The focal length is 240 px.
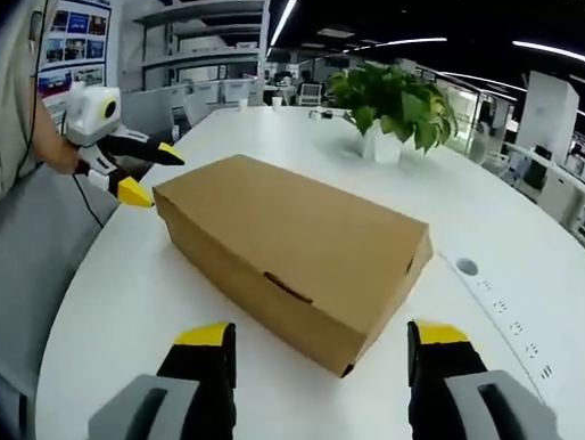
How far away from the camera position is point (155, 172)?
552mm

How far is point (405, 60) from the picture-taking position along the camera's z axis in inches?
195.74

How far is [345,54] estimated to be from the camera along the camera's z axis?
5489 millimetres

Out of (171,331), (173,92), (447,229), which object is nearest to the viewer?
(171,331)

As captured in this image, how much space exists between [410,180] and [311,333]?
0.513 metres

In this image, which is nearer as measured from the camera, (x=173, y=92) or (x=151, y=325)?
(x=151, y=325)

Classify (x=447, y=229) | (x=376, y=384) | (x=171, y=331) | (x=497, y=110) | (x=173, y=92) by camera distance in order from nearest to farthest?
(x=376, y=384) < (x=171, y=331) < (x=447, y=229) < (x=173, y=92) < (x=497, y=110)

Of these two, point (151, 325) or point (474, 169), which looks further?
point (474, 169)

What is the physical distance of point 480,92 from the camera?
13.258 ft

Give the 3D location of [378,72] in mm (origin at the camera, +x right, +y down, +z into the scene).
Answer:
(194, -353, 466)

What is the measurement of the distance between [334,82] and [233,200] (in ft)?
1.858

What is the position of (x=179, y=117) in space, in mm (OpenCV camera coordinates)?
(-1088, -942, 1935)

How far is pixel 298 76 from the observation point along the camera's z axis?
573.5cm

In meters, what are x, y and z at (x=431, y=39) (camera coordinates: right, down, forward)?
(2.978, -4.131, 3.566)

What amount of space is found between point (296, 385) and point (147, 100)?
8.119 ft

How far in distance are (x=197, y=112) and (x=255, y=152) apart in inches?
30.13

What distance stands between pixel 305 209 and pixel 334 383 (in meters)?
0.168

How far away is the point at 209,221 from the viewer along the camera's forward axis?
0.704 feet

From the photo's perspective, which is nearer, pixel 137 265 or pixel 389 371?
pixel 389 371

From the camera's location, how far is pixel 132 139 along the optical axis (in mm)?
277

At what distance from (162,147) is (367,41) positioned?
6.909m

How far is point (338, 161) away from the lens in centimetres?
63.3

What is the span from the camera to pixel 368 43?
501.8cm
